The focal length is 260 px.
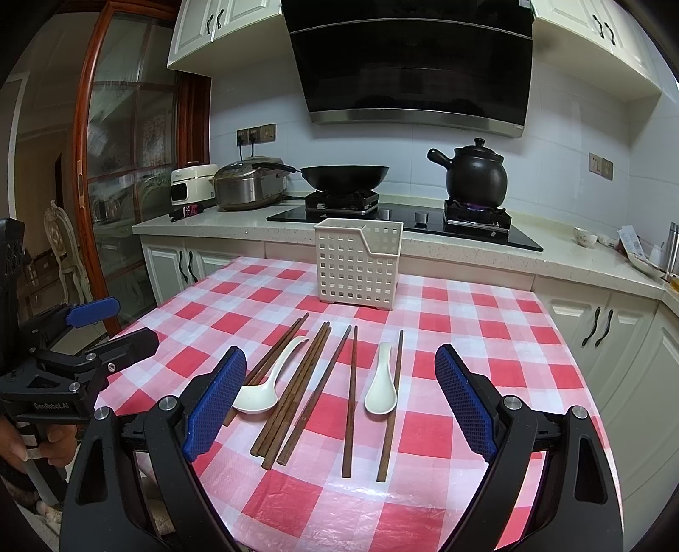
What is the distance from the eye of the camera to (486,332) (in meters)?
0.396

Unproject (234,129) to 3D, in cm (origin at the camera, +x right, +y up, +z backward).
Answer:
(-60.6, 85.2, -121.0)

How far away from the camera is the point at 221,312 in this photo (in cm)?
46.0

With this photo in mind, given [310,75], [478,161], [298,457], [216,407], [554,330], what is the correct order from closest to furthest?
1. [216,407]
2. [298,457]
3. [554,330]
4. [478,161]
5. [310,75]

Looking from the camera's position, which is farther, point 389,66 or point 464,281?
point 389,66

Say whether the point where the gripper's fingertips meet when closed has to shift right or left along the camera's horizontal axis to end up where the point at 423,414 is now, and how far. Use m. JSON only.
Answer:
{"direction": "right", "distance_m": 0.091}

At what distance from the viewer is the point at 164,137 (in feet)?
3.597

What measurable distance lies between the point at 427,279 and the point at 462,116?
2.339 feet

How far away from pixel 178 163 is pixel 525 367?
5.725 ft

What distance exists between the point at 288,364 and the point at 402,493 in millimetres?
223

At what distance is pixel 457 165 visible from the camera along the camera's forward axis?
2.267ft

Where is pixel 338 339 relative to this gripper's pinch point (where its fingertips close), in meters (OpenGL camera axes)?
(-0.006, -0.053, -0.264)

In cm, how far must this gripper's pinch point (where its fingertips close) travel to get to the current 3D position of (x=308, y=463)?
16.1

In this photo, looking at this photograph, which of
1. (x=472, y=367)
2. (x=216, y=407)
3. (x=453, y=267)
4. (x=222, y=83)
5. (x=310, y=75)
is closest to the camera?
(x=216, y=407)

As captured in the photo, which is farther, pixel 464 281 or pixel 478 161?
pixel 478 161

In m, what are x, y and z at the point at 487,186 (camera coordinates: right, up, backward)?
(0.434, 0.281, -0.654)

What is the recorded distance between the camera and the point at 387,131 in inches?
39.52

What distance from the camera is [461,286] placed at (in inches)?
22.12

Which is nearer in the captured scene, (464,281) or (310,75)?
(464,281)

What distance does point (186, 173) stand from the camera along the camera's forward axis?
1013 mm

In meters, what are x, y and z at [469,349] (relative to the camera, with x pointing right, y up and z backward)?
(0.197, -0.105, -0.359)

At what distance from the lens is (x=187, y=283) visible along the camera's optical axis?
931mm

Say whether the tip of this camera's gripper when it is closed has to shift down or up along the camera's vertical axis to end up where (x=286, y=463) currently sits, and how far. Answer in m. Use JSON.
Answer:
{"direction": "down", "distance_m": 0.138}

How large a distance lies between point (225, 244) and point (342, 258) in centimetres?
50.3

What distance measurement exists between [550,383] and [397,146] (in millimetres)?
1053

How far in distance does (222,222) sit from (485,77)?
1.071m

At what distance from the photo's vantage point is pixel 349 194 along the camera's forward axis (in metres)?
0.832
